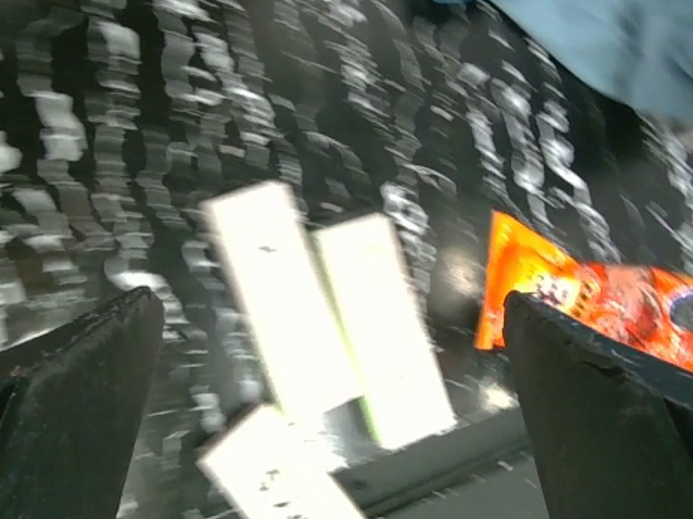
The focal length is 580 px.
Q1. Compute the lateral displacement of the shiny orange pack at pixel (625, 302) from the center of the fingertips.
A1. 6.4 inches right

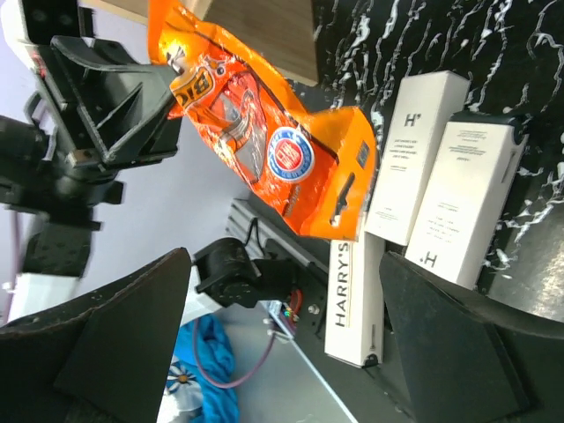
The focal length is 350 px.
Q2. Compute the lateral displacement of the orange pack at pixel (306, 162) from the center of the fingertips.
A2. 0.4 inches right

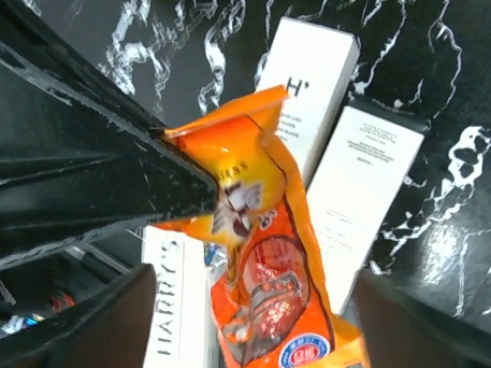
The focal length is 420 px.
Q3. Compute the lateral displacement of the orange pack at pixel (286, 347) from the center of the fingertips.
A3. 0.6 inches right

